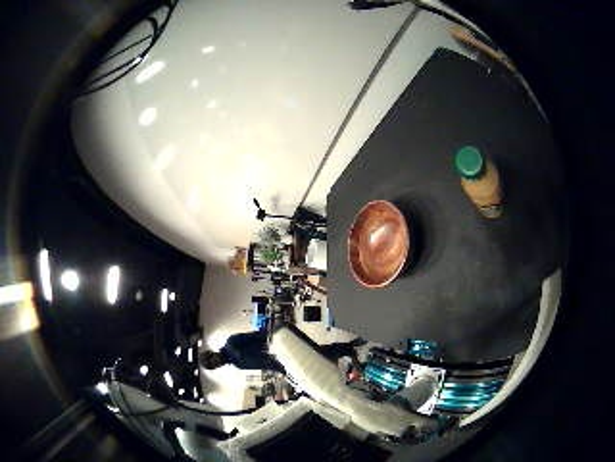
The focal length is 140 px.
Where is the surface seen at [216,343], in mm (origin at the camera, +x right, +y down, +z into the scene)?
(-3867, 4946, 4574)

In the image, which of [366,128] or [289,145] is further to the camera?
[289,145]

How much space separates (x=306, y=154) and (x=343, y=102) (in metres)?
0.367

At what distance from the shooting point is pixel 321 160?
854 millimetres

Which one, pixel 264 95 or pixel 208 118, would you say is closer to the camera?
pixel 264 95

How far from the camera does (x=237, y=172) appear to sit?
38.10 inches

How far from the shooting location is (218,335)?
475.3 cm

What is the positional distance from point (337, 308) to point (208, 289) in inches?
272.91

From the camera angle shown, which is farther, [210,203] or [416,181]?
[210,203]

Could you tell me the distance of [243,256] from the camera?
8.312ft

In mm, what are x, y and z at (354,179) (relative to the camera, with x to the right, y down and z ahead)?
(258, -258, 753)

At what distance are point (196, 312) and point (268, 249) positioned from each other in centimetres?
642.7

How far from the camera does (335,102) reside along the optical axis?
0.525m

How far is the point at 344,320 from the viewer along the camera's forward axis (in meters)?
0.607

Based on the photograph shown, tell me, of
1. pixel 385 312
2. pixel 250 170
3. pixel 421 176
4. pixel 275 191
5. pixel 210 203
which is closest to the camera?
pixel 421 176

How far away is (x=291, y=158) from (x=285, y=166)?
0.078m

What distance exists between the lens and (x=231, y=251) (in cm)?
299.0

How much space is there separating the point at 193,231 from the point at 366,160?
272.9 centimetres

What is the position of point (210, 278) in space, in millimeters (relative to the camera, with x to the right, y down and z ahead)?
(-4292, 2240, 5657)

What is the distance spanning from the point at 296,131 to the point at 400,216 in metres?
0.660

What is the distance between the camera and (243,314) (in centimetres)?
540.2

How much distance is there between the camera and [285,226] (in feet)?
5.728

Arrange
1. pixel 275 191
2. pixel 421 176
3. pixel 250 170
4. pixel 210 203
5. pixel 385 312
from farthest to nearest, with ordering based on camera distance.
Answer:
pixel 210 203, pixel 275 191, pixel 250 170, pixel 385 312, pixel 421 176
